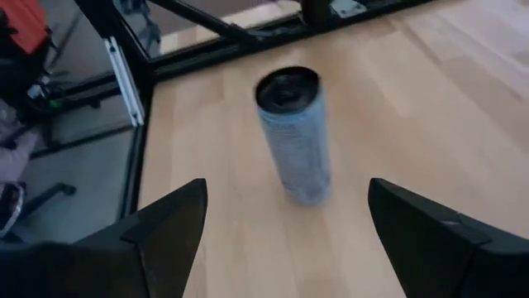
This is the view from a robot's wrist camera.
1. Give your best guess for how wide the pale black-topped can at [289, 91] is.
2.1in.
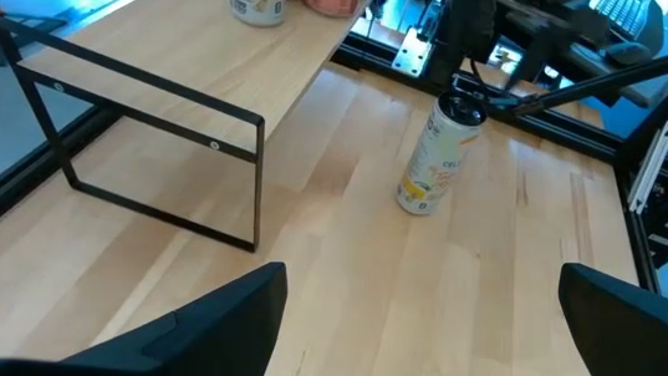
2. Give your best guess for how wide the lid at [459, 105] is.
2.0in.
